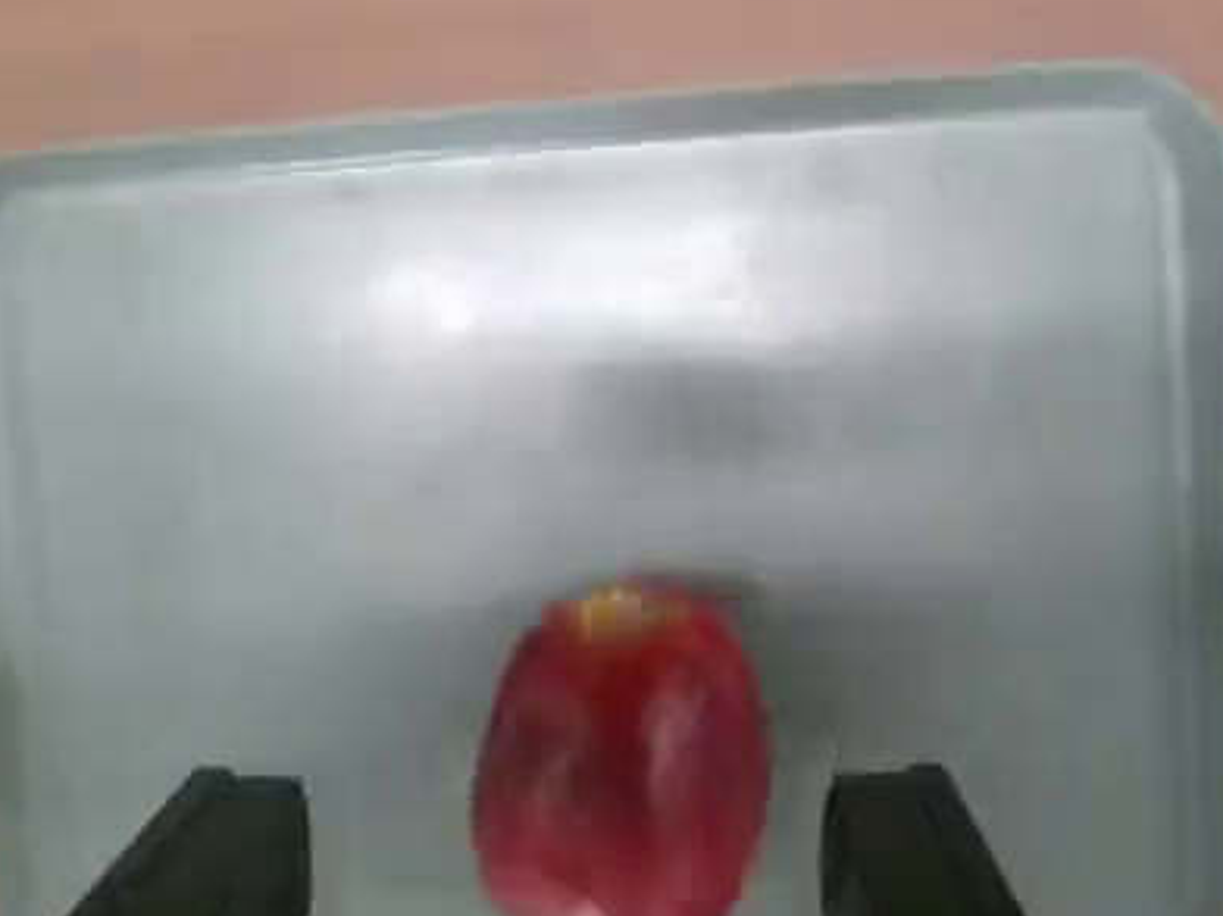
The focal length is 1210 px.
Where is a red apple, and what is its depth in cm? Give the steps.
Pixel: (620, 767)
Endpoints: (486, 734), (769, 805)
Apparent size = √((769 - 486)² + (805 - 734)²) = 292 px
Actual size ≈ 6.9 cm
Distance = focal length × actual size / apparent size = 1210 × 6.9 / 292 = 28.6 cm
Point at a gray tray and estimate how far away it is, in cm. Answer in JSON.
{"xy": [580, 336], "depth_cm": 32.8}
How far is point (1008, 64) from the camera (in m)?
0.318
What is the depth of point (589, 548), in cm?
33.4
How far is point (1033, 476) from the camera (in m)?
0.325
